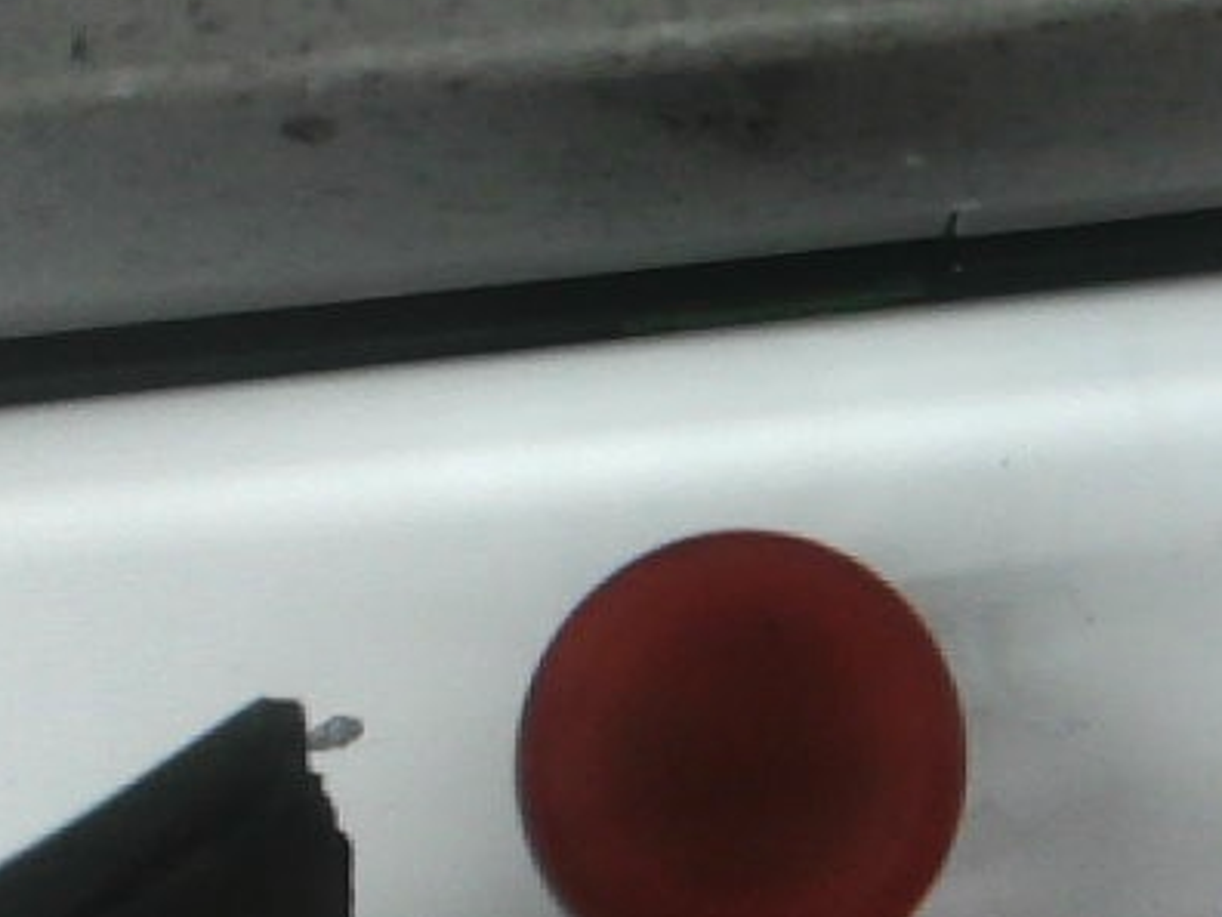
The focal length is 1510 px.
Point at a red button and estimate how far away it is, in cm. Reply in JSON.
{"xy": [742, 736], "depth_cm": 12.8}
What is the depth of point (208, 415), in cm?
21.1
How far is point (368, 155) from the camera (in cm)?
13.2
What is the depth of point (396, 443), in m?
0.210
